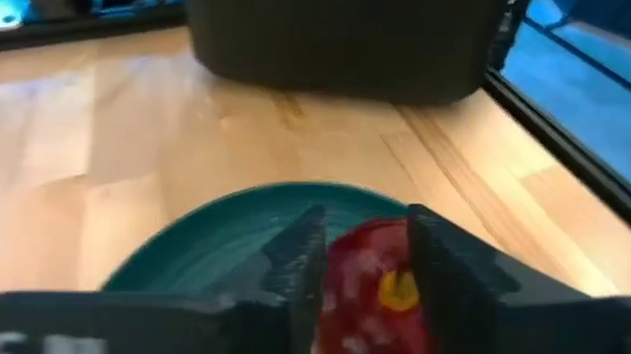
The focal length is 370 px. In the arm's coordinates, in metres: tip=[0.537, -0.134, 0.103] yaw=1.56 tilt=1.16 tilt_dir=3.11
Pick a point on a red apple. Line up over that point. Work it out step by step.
Red apple: pixel (362, 279)
Spot straight below the gripper: (360, 250)
Offset right in the picture: about 0.001 m
Offset up in the picture: about -0.009 m
Picture right, in the arm's axes = (cos(yaw), sin(yaw)) = (cos(1.56), sin(1.56)) = (0.011, 1.000)
Picture up, in the arm's axes = (-sin(yaw), cos(yaw)) = (-1.000, 0.011)
Move = offset right * picture right + offset up * picture up = 0.001 * (0.011, 1.000) + (-0.009) * (-1.000, 0.011) = (0.009, 0.001) m
Target = tip + move = (0.537, -0.134) + (0.009, 0.001) = (0.546, -0.133) m
Distance to move = sqrt(0.009^2 + 0.001^2) = 0.009 m
Already lined up (within 0.02 m)? 0.009 < 0.02, so yes
